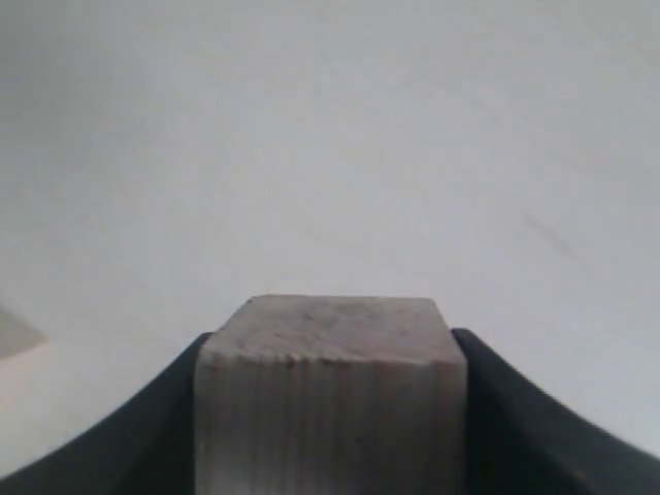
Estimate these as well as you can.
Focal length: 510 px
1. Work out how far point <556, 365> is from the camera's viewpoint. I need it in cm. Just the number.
25.9
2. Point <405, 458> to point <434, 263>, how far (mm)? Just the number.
192
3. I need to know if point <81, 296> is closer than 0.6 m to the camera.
Yes
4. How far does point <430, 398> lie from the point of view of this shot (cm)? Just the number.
8.5
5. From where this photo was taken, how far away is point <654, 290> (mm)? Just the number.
259
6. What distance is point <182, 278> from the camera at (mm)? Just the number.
252
